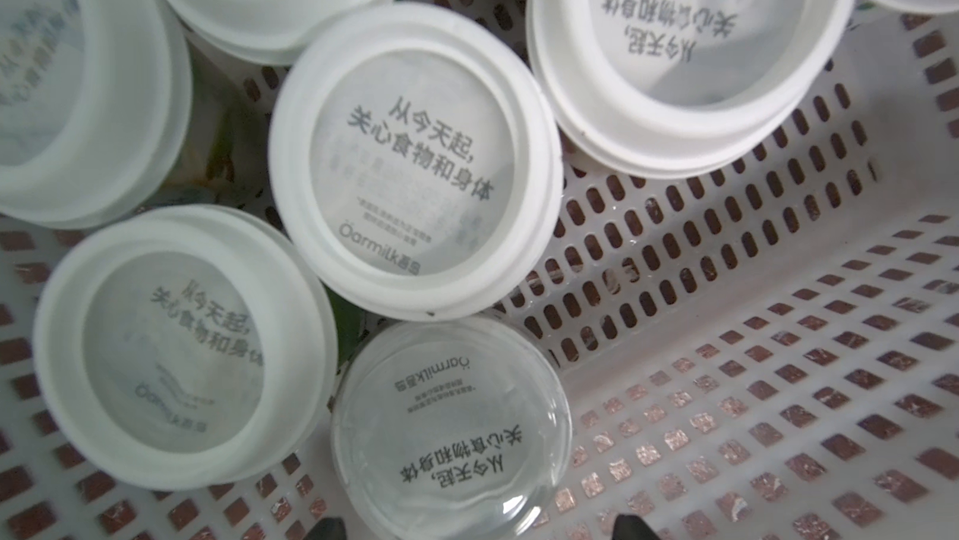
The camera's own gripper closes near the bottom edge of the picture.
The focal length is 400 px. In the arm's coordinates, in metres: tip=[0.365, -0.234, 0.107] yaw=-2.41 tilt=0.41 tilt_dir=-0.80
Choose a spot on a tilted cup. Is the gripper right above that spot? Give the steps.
Tilted cup: pixel (453, 432)
Where the gripper would land: (479, 477)
Offset right in the picture ≈ -0.008 m
Offset up in the picture ≈ 0.013 m
Picture right, in the arm's axes = (cos(yaw), sin(yaw)) = (cos(-2.41), sin(-2.41)) = (-0.744, -0.668)
Picture up, in the arm's axes = (-sin(yaw), cos(yaw)) = (0.668, -0.744)
Move = offset right * picture right + offset up * picture up = -0.008 * (-0.744, -0.668) + 0.013 * (0.668, -0.744) = (0.015, -0.004) m
Goal = tip + move = (0.365, -0.234) + (0.015, -0.004) = (0.380, -0.238) m
Length of the move = sqrt(0.015^2 + (-0.004)^2) = 0.016 m
Lined up (within 0.02 m)? 0.016 < 0.02, so yes
